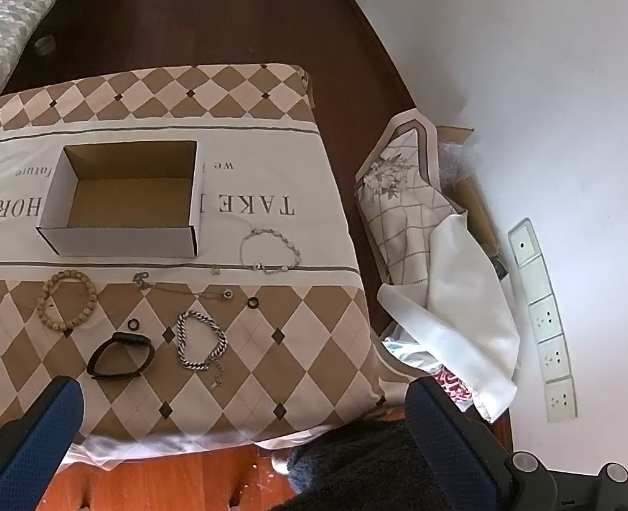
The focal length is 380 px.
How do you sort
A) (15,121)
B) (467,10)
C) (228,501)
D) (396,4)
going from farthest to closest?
1. (396,4)
2. (467,10)
3. (228,501)
4. (15,121)

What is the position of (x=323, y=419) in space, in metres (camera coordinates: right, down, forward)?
(0.016, 0.180, 0.398)

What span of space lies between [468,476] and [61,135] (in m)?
0.623

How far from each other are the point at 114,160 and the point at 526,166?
83.0cm

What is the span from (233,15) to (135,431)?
1686 mm

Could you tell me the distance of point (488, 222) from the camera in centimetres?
91.6

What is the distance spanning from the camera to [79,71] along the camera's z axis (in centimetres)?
113.9

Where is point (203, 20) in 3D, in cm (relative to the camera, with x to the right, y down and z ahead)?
(-43.5, -103.6, 140.2)

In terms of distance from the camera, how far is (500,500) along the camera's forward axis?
2.39 inches

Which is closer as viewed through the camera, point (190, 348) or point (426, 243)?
point (190, 348)

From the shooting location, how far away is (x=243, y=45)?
4.441 ft

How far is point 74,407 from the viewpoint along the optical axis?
89 millimetres

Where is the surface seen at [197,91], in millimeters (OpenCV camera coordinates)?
(-178, -268, 560)

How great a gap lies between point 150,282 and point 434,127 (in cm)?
70.9

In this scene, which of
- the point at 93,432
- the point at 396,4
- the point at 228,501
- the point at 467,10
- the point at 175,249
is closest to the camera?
the point at 93,432

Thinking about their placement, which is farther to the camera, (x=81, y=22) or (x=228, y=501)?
(x=81, y=22)

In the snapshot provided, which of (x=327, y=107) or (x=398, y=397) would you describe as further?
(x=327, y=107)

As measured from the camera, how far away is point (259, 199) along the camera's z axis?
0.492 metres

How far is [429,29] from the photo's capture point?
105.6cm

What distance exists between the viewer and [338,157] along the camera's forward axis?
1.176 metres

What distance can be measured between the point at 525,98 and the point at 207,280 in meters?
0.798

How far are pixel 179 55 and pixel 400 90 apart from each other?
839mm

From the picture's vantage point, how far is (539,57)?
662mm
